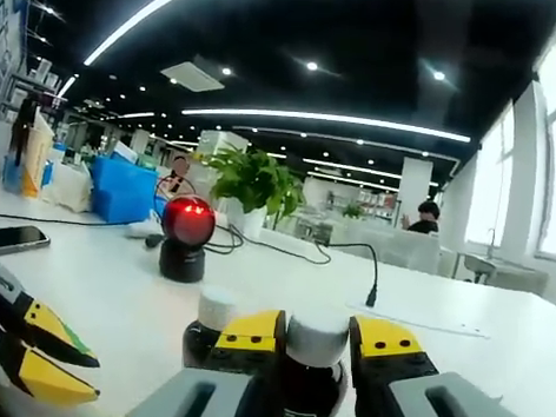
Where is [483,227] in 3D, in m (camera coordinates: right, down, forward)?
(2.756, 0.318, 2.529)

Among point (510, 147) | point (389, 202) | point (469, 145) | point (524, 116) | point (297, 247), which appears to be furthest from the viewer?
point (389, 202)

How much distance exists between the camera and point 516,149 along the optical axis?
5.662 feet

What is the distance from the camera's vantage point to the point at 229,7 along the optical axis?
6.915 ft

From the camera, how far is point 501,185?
2.13 m

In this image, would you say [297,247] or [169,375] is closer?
[169,375]

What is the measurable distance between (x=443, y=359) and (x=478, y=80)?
10.849 feet

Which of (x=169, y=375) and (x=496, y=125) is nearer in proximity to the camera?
(x=169, y=375)

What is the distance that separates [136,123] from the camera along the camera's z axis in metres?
5.48

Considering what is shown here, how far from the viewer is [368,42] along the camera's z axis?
7.221 ft

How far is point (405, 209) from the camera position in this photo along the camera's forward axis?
173.60 inches

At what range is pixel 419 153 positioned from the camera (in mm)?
4352

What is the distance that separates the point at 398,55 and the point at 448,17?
84.7cm

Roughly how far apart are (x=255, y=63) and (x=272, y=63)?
277 mm

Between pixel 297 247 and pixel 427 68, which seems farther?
pixel 427 68

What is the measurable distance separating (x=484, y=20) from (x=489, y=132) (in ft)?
7.33

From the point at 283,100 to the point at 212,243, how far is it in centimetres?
382.9

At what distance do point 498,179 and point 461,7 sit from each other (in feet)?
7.25

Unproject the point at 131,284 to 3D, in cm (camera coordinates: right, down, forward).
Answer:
(-21.5, 10.9, 30.1)

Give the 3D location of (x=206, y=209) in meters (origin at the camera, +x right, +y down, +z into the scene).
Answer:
(-0.118, 0.002, 0.398)

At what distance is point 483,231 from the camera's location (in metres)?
2.49

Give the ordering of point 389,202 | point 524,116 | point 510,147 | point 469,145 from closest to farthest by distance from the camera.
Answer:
1. point 524,116
2. point 510,147
3. point 469,145
4. point 389,202

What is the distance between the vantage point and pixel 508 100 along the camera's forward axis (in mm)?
1991
